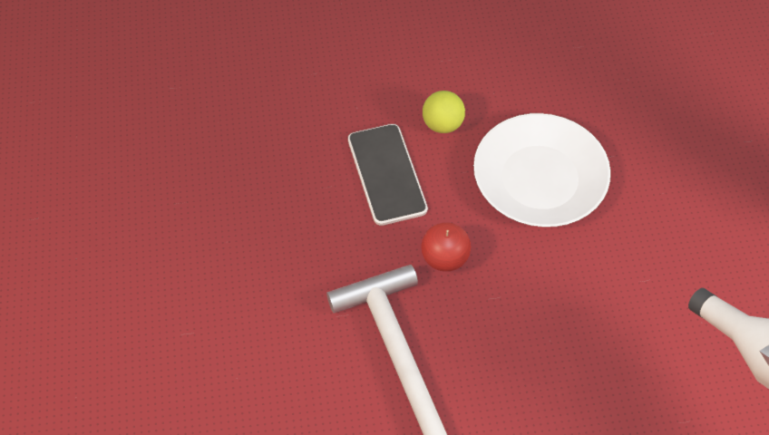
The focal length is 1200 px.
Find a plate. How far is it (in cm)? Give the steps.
Location: (541, 169)
Edges: (474, 169), (609, 169)
Apparent span = 609 - 474 = 135 px
Physical span: about 17.6 cm
Distance = focal length * physical span / apparent span = 1200 * 17.6 / 135 = 156.4 cm
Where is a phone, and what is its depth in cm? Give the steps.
Location: (387, 174)
Edges: (362, 182), (412, 165)
Apparent span = sqrt((412 - 362)^2 + (182 - 165)^2) = 53 px
Physical span: about 7.0 cm
Distance = focal length * physical span / apparent span = 1200 * 7.0 / 53 = 158.5 cm
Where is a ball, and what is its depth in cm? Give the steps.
Location: (443, 111)
Edges: (423, 111), (464, 111)
Apparent span = 464 - 423 = 41 px
Physical span: about 5.5 cm
Distance = focal length * physical span / apparent span = 1200 * 5.5 / 41 = 161.0 cm
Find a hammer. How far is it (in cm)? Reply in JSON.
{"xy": [393, 336], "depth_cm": 142.7}
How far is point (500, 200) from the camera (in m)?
1.54
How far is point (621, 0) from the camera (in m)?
1.74
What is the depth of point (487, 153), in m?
1.58
